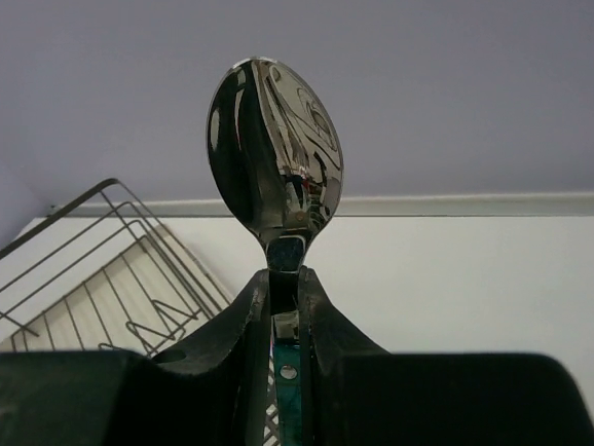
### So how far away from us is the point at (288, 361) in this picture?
Approx. 13.1 centimeters

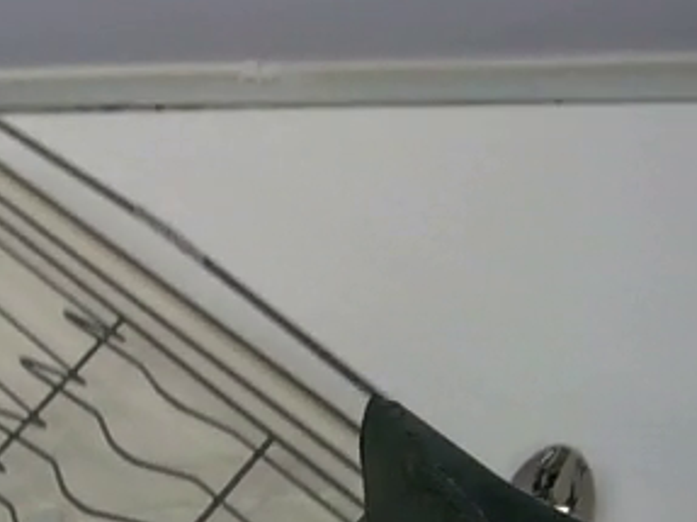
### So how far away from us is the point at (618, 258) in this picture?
Approx. 54.4 centimeters

